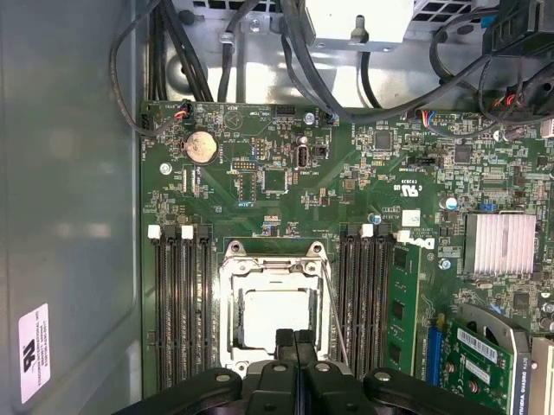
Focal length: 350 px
The depth of the lever near (x=333, y=311) is twenty-four centimetres.
Judging by eye, the surface at (x=297, y=326) is twenty-three centimetres from the camera.
Judging by eye, the surface at (x=505, y=82) is twenty-five centimetres from the camera.
From the lens, the surface at (x=417, y=389) is about ten centimetres away.
Between the surface at (x=35, y=37) and the surface at (x=190, y=199), the one that lies farther from the camera is the surface at (x=190, y=199).
Judging by eye, the surface at (x=531, y=188) is twenty-five centimetres from the camera.
The range from the camera to the surface at (x=461, y=201) is twenty-four centimetres.
